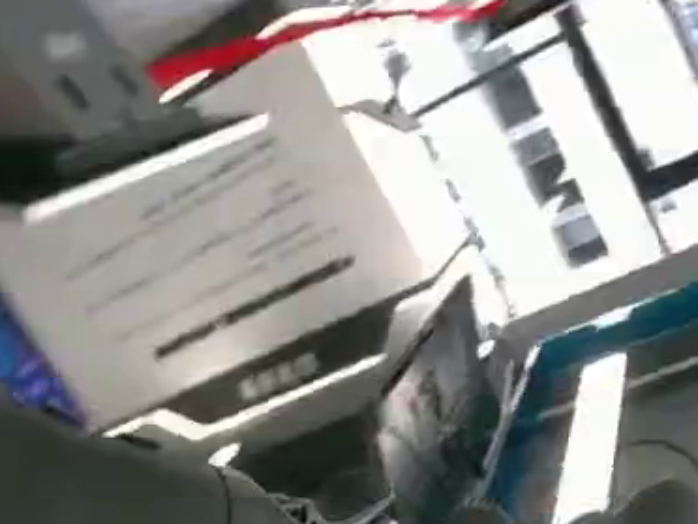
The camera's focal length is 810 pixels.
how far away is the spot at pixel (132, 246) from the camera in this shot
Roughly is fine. 5.5 m
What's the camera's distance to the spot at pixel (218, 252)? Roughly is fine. 5.3 m
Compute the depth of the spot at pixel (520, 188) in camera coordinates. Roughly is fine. 5.1 m
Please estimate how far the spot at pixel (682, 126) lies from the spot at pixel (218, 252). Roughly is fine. 2.9 m
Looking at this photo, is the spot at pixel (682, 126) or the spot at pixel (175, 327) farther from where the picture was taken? the spot at pixel (175, 327)
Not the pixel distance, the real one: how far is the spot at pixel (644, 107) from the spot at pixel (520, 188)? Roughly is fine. 0.9 m
